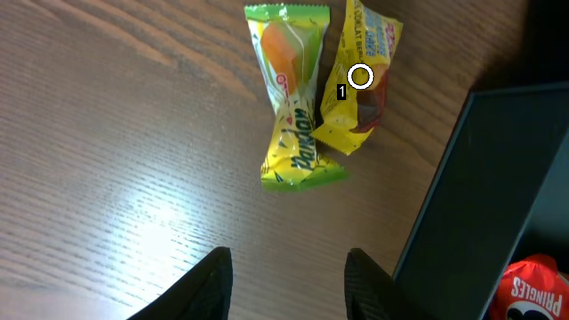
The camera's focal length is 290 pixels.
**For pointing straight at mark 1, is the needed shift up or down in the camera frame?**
up

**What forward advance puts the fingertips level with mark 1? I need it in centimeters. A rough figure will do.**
12 centimetres

